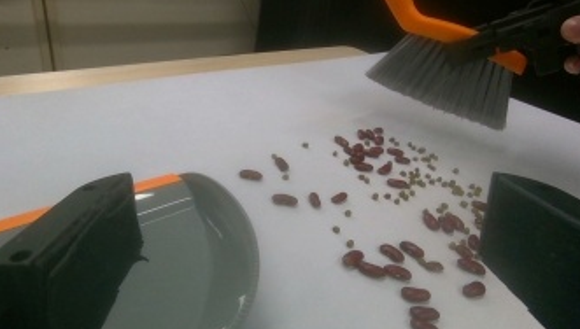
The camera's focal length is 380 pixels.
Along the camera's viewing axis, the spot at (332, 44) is 1516 millimeters out.
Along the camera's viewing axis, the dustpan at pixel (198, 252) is 215 millimeters out.
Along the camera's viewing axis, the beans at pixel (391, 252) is 242 millimeters out.
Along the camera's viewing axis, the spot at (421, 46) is 376 millimeters out.
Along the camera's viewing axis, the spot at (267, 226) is 246 millimeters out.
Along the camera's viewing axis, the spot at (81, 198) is 76 millimeters out.
